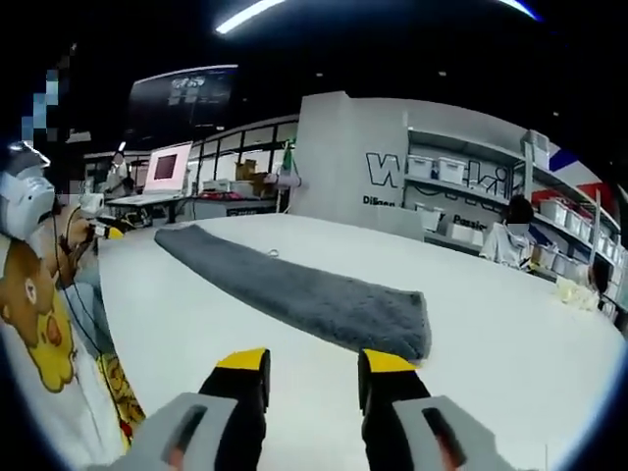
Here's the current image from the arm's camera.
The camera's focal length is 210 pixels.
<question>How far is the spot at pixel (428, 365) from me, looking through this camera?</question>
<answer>19.2 cm</answer>
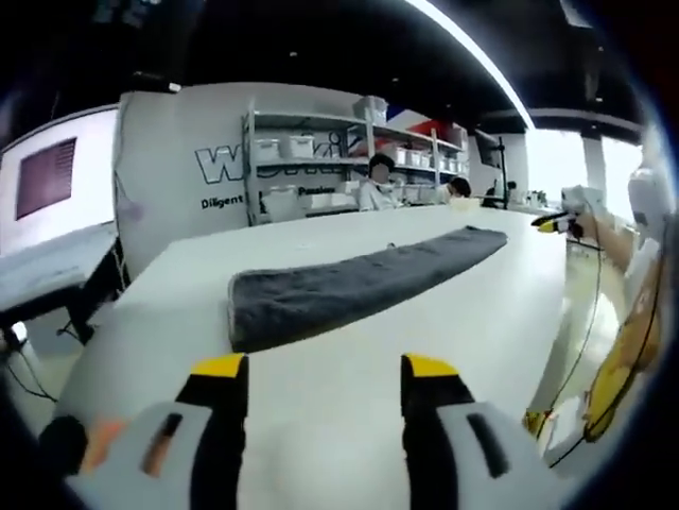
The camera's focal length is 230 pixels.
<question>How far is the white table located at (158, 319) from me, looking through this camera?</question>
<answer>26.7 cm</answer>
